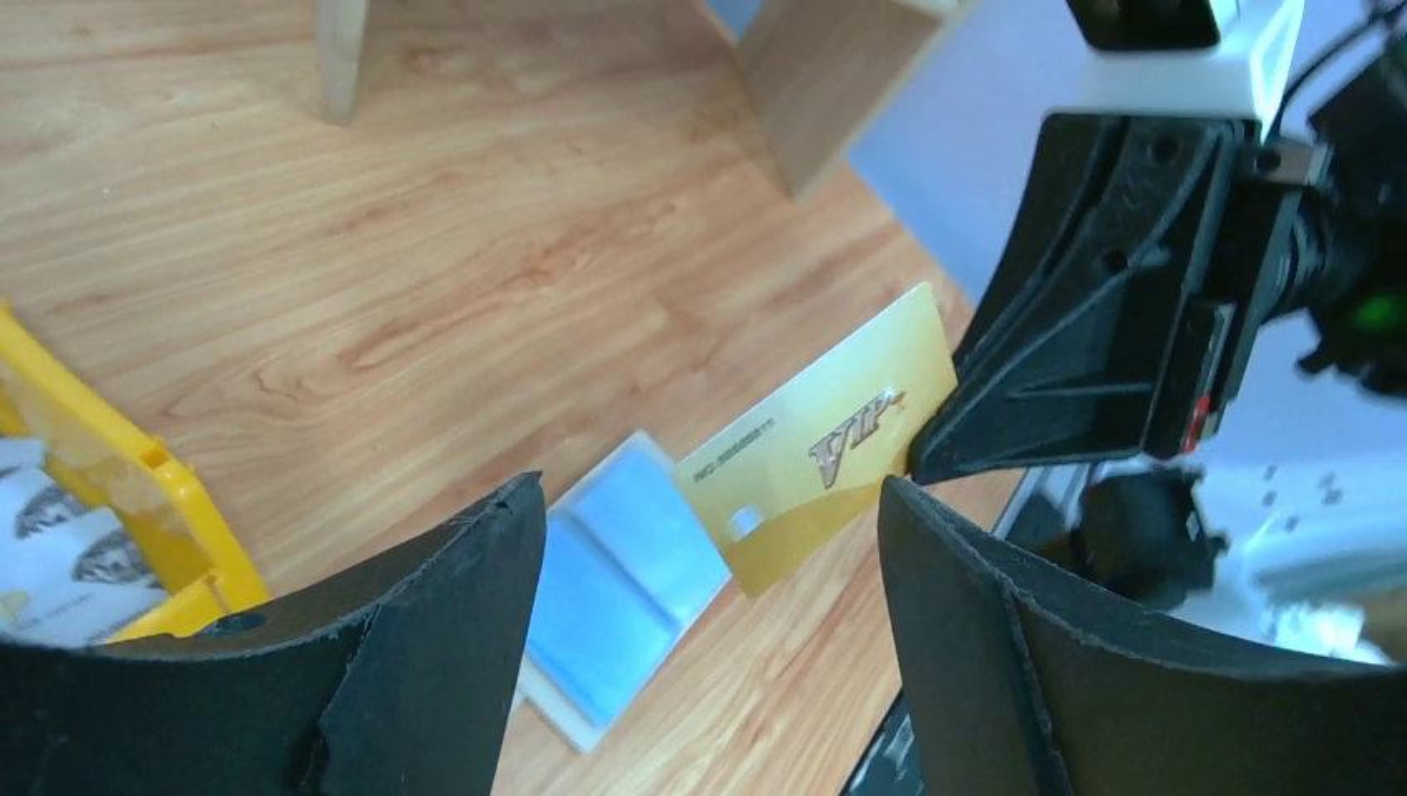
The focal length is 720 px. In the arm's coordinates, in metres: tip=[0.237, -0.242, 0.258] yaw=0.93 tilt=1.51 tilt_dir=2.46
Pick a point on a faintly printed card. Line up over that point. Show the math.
Faintly printed card: at (778, 480)
Where the gripper would land: (458, 712)
Error right in the picture ≈ 0.030 m
Error up in the picture ≈ 0.020 m
Picture right, in the arm's axes = (cos(yaw), sin(yaw)) = (cos(0.93), sin(0.93)) = (0.598, 0.802)
Picture up, in the arm's axes = (-sin(yaw), cos(yaw)) = (-0.802, 0.598)
Move = error right · picture right + error up · picture up = 0.030 · (0.598, 0.802) + 0.020 · (-0.802, 0.598) = (0.002, 0.036) m
Goal = tip + move = (0.237, -0.242) + (0.002, 0.036) = (0.239, -0.206) m
Distance to move = √(0.002² + 0.036²) = 0.036 m
Lined up before moving (within 0.02 m)? 0.036 ≥ 0.02, so no
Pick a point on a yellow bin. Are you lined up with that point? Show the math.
Yellow bin: at (115, 465)
Where the gripper would land: (458, 712)
Error right in the picture ≈ -0.149 m
Error up in the picture ≈ 0.060 m
Picture right, in the arm's axes = (cos(yaw), sin(yaw)) = (cos(0.93), sin(0.93)) = (0.598, 0.802)
Picture up, in the arm's axes = (-sin(yaw), cos(yaw)) = (-0.802, 0.598)
Move = error right · picture right + error up · picture up = -0.149 · (0.598, 0.802) + 0.060 · (-0.802, 0.598) = (-0.137, -0.084) m
Goal = tip + move = (0.237, -0.242) + (-0.137, -0.084) = (0.100, -0.326) m
Distance to move = √((-0.137)² + (-0.084)²) = 0.161 m
Lined up (within 0.02 m)? 0.161 ≥ 0.02, so no
